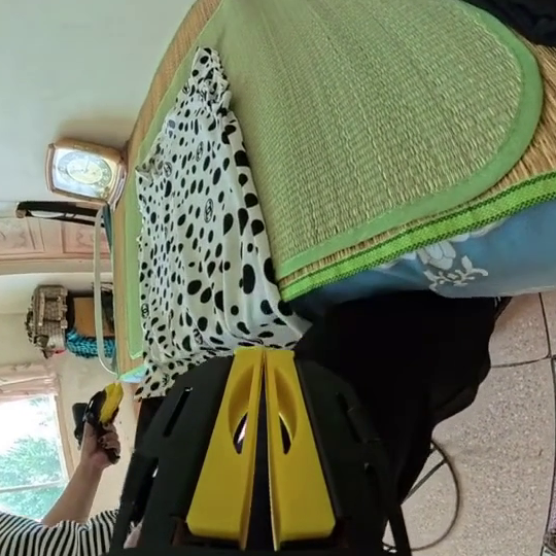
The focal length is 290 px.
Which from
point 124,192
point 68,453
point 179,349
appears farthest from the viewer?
point 68,453

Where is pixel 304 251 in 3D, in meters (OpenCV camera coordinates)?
(0.021, -0.021, 0.230)

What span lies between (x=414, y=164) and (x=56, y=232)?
198.2 centimetres

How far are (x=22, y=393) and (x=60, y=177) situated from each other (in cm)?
223.2

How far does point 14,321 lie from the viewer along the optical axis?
2.10 metres

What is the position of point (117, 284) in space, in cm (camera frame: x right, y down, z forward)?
(-63.3, -0.1, 105.0)

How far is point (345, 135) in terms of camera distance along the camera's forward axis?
0.694 feet

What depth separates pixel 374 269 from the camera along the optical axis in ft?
0.62

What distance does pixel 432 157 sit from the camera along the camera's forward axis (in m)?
0.15

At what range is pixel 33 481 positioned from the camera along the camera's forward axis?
1740mm

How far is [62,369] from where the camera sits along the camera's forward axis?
2249 mm

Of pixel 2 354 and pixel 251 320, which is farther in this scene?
pixel 2 354

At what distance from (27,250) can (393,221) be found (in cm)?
223.1

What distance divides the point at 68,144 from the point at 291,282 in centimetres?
114.6

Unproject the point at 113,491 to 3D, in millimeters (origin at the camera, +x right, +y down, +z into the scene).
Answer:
(-1684, 2043, 2032)

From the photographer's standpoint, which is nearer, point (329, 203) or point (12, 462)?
point (329, 203)

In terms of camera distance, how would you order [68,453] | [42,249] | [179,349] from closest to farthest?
1. [179,349]
2. [42,249]
3. [68,453]

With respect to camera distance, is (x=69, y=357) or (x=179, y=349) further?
(x=69, y=357)

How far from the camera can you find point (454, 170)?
143mm

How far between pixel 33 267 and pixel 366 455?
7.873 ft

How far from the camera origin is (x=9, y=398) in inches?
70.20

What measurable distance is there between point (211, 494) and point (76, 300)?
2619 mm

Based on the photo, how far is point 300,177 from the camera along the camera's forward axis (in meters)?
0.24
